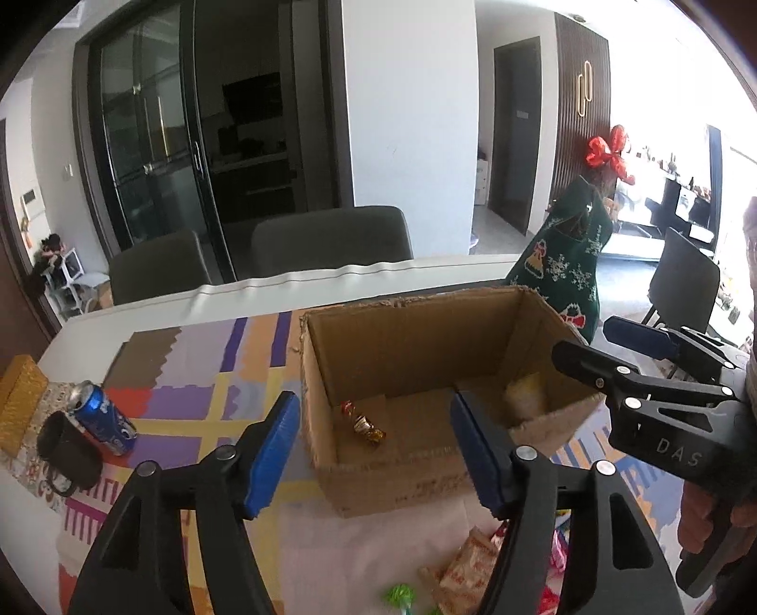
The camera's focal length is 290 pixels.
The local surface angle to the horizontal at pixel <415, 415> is 4 deg.
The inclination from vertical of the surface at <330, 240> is 27 deg.
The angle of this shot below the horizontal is 36 deg.
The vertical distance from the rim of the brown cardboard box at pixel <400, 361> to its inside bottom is 14.1 cm.
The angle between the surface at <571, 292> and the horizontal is 71 deg.
